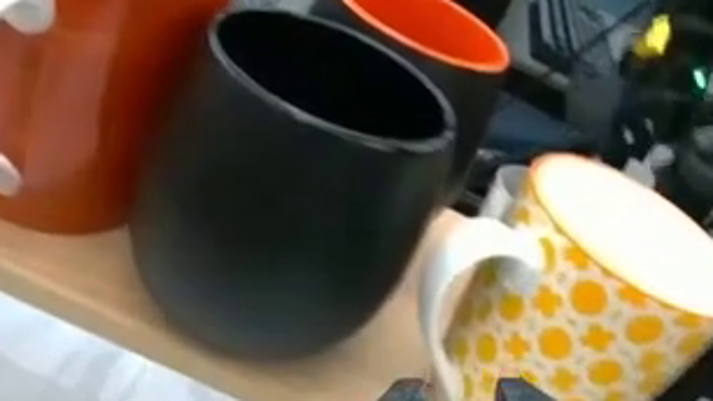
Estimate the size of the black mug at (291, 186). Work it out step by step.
Physical span ≈ 12.9 cm
Edges: (213, 348), (364, 35)
Span in pixels = √((364 - 213)² + (348 - 35)²) = 348 px
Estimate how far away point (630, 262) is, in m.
0.247
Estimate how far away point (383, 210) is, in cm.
23.5
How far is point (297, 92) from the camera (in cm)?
29.1
